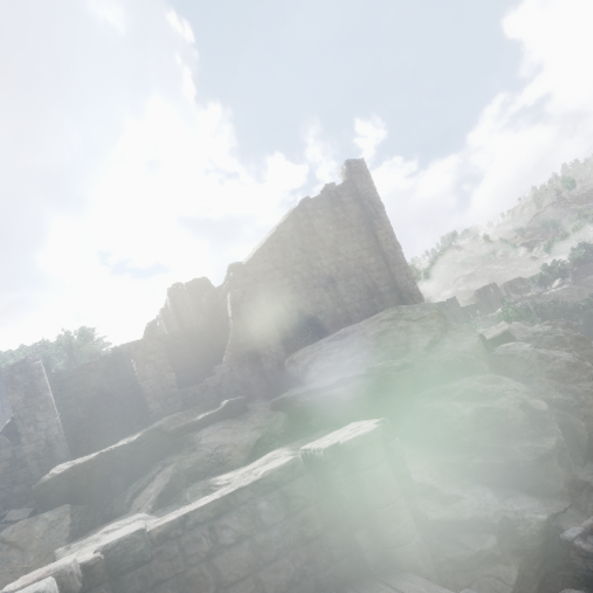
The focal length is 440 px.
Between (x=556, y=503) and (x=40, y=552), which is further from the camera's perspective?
(x=556, y=503)

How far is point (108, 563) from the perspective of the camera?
18.4 feet

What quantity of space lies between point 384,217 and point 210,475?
18.3 m

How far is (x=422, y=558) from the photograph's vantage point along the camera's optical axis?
251 inches

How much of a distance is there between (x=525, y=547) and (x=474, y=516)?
1622 mm

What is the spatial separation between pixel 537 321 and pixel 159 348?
68.7 metres

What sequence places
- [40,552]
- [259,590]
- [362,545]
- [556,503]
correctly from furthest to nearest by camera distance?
[556,503] → [40,552] → [362,545] → [259,590]

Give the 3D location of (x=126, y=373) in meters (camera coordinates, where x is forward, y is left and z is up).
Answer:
(22.94, 8.99, -4.14)

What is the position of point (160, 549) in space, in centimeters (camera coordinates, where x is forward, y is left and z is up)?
(584, 191, -357)

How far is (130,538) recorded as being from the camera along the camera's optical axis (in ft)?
18.9

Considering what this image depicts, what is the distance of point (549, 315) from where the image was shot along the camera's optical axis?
7282cm

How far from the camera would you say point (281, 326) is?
21799 millimetres

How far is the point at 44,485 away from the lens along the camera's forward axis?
1271 cm

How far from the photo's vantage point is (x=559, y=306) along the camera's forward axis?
72791 millimetres

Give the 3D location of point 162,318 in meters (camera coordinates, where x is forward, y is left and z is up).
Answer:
(39.33, 12.02, -2.13)

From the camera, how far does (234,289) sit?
21527 millimetres

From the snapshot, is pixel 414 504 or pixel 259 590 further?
pixel 414 504

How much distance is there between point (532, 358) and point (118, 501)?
619 inches

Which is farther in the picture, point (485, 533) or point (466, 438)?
point (466, 438)

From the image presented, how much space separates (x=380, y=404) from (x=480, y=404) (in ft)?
10.5

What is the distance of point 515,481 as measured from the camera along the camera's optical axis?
12.7 metres

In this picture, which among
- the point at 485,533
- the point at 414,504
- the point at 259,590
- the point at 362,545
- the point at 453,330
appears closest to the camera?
the point at 259,590

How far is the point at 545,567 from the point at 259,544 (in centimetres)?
952
